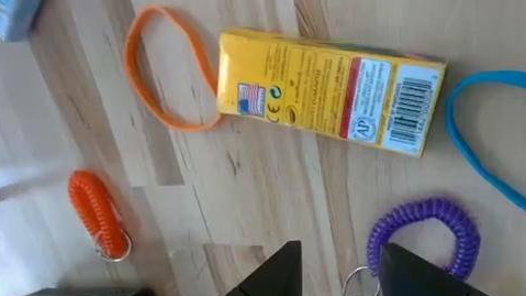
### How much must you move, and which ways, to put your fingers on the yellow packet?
0cm left / 5cm up / 6cm forward.

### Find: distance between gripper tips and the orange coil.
20cm.

